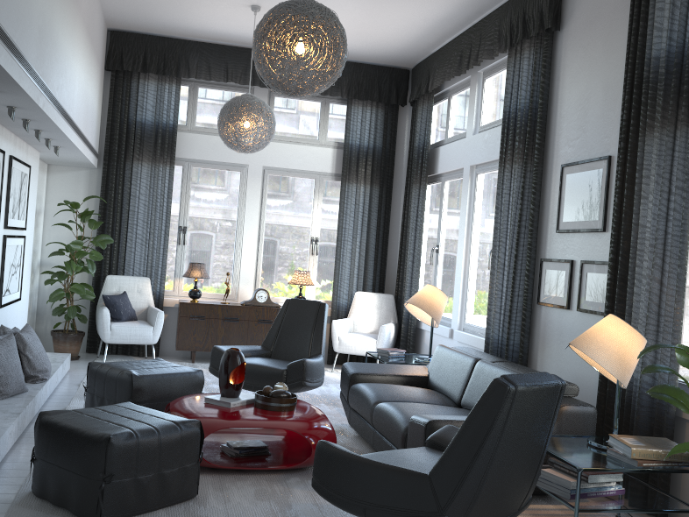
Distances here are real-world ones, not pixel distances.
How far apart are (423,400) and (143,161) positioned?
442 centimetres

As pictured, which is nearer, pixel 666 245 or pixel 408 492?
pixel 408 492

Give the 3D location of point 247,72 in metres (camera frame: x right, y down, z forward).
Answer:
(-1.01, -1.95, 8.10)

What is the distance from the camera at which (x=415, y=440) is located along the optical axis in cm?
390

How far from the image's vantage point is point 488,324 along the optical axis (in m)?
6.05

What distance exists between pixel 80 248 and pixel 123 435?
165 inches

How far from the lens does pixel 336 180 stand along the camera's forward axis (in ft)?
27.9

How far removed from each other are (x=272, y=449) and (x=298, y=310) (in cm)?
178

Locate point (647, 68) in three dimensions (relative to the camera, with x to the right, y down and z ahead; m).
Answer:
(1.66, -1.04, 4.27)

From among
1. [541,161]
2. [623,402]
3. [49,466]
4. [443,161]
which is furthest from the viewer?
[443,161]

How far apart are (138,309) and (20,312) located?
1.53 meters

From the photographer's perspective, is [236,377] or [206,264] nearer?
[236,377]

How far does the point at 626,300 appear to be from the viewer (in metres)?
4.34

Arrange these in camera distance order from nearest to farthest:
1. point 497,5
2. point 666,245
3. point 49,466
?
point 49,466, point 666,245, point 497,5

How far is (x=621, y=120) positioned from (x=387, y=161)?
423cm

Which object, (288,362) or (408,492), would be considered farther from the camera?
(288,362)

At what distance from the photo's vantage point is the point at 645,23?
14.2 feet

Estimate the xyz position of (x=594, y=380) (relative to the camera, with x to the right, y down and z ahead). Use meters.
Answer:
(1.52, 0.74, 4.74)

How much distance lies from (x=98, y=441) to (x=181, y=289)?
4977mm

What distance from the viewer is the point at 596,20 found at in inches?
198

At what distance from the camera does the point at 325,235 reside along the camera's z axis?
8.53 metres

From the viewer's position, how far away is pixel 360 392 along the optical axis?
4999 mm

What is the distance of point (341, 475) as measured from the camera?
3004 mm
